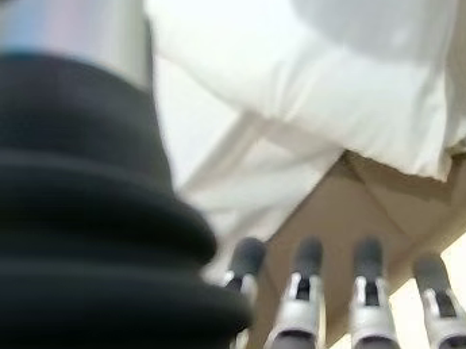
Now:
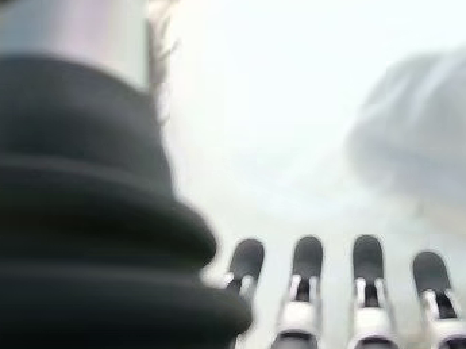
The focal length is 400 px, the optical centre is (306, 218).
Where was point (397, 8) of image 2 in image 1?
out of view
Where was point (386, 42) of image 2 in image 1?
out of view
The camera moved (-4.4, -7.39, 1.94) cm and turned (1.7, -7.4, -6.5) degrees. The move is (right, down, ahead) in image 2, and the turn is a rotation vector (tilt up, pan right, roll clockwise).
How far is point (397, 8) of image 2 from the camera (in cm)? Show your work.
Same point in image 1: out of view, so can't triangulate
Depth by eye ≈ 38.5 cm
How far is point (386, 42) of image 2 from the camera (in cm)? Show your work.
Same point in image 1: out of view, so can't triangulate
Depth by eye ≈ 38.8 cm
